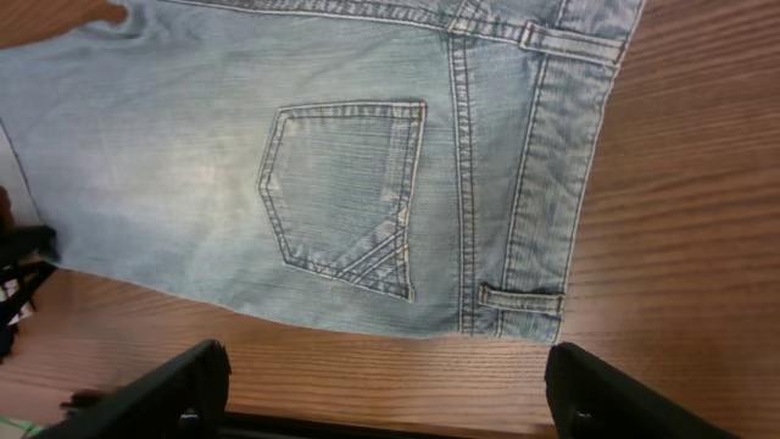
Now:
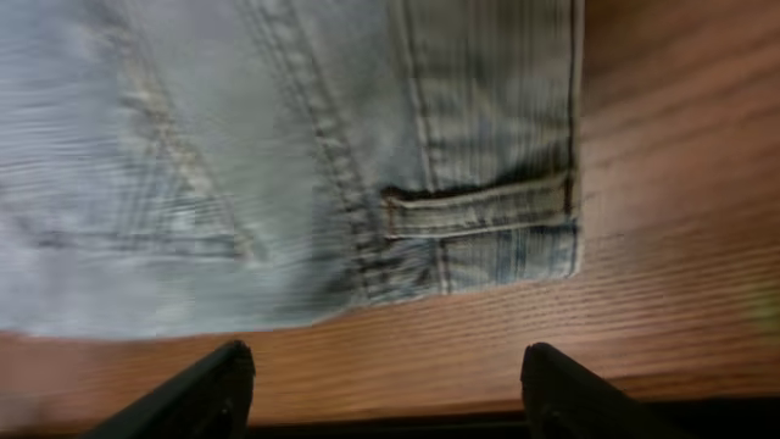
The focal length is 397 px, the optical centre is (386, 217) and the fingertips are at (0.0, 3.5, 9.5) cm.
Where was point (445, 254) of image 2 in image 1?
[502, 317]
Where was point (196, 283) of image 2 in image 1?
[368, 304]
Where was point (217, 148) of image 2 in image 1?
[419, 246]
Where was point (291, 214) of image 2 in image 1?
[437, 282]
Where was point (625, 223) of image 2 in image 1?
[584, 328]
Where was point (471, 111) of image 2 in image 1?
[528, 261]
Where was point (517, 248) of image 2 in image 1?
[534, 321]
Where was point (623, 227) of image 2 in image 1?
[582, 330]
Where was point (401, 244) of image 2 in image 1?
[483, 308]
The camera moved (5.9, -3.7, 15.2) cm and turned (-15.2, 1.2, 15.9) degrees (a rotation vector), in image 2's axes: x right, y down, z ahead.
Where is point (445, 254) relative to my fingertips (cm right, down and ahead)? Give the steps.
Same point in image 1: (502, 317)
Lens distortion: small
Without the rotation = (502, 317) rotated by (15.2, -1.2, -15.9) degrees = (499, 177)
Shift in y = 177 - 254 = -77 px
Pixels from centre = 177 - 217 = -40 px
Depth = (focal length * move down - pixels from centre * move ahead) / shift = (397 * (-3.7) - (-40) * 15.2) / (-77) = (-1468.9 - (-608)) / (-77) = -860.9 / (-77) = 11.2 cm
Right of the camera = (x - centre x) * depth / focal length = (445 - 386) * 11.2 / 397 = 1.7 cm
Down from the camera = (y - centre y) * depth / focal length = (254 - 217) * 11.2 / 397 = 1.0 cm
Offset = (right, down, depth) - fingertips = (1.7, 1.0, 11.2) - (0.0, 3.5, 9.5) = (1.7, -2.5, 1.7) cm
Between the fingers? no
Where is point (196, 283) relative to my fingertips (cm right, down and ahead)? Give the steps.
Same point in image 1: (368, 304)
Lens distortion: small
Without the rotation = (368, 304) rotated by (15.2, -1.2, -15.9) degrees = (370, 201)
Shift in x = 370 - 196 = 174 px
Pixels from centre = 370 - 386 = -16 px
Depth = (focal length * move right - pixels from centre * move ahead) / shift = (397 * 5.9 - (-16) * 15.2) / 174 = (2342.3 - (-243.2)) / 174 = 2585.5 / 174 = 14.9 cm
Right of the camera = (x - centre x) * depth / focal length = (196 - 386) * 14.9 / 397 = -7.1 cm
Down from the camera = (y - centre y) * depth / focal length = (283 - 217) * 14.9 / 397 = 2.5 cm
Offset = (right, down, depth) - fingertips = (-7.1, 2.5, 14.9) - (0.0, 3.5, 9.5) = (-7.1, -1.0, 5.4) cm
Between the fingers? no
